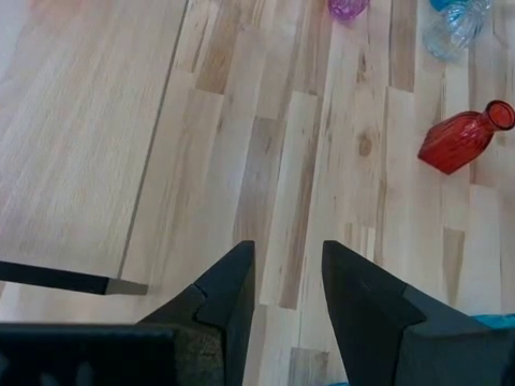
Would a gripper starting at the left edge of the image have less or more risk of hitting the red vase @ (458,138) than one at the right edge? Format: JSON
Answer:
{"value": "less"}
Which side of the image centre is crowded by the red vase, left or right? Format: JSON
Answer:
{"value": "right"}
